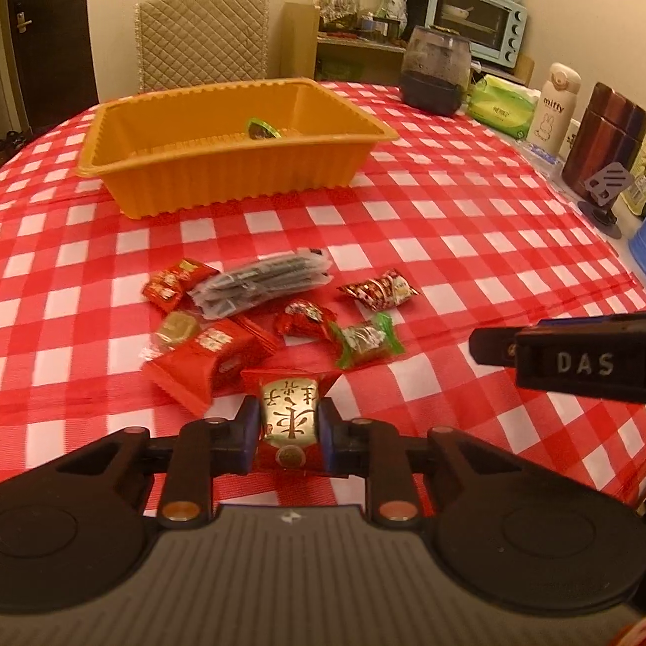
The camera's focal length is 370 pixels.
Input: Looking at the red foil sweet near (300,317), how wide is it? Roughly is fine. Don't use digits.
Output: Twenty-two millimetres.
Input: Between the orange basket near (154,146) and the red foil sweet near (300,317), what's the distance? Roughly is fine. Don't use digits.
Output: Three hundred twenty millimetres.
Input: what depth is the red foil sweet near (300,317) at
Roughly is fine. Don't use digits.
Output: Two hundred twenty millimetres.
